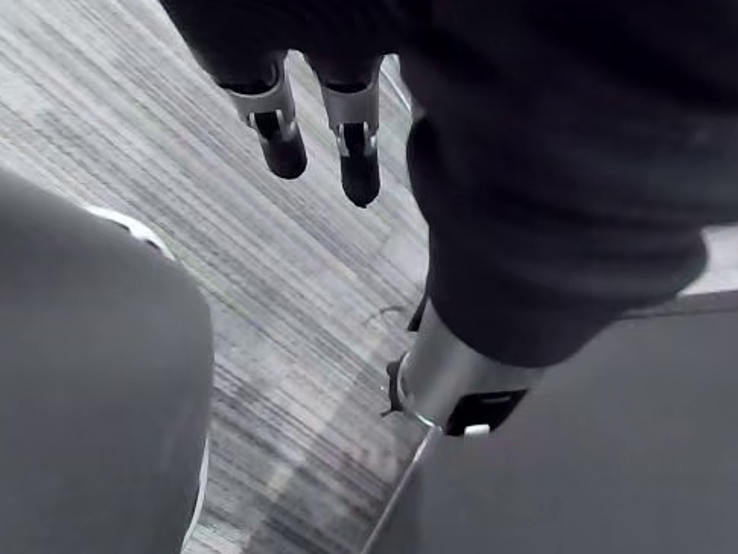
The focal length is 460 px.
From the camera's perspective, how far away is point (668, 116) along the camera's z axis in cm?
4.8

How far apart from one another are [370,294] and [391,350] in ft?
0.295

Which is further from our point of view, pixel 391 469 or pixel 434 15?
pixel 391 469

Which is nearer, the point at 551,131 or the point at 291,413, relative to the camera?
the point at 551,131

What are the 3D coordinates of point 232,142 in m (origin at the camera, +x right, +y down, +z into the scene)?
(-0.176, -0.174, 0.612)

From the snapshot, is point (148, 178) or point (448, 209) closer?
point (448, 209)

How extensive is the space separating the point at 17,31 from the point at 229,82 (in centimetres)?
56.1

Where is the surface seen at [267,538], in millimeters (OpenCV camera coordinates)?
(-122, 316, 588)

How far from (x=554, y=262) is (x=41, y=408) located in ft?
0.535

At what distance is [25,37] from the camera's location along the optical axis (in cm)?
52.1

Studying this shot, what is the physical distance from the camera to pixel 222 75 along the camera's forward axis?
111 millimetres

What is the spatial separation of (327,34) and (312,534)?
65.0 centimetres

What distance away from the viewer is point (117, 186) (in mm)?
553

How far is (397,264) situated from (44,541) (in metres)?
0.581

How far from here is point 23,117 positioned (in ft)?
1.697

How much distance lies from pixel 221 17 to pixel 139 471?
161mm

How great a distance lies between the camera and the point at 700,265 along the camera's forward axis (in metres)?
0.068

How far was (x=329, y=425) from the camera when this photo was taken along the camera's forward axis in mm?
635

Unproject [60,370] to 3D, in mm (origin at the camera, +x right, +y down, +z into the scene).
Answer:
(-101, 30, 164)

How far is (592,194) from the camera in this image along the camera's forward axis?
2.28 inches

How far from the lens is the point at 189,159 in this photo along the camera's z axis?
0.588 meters
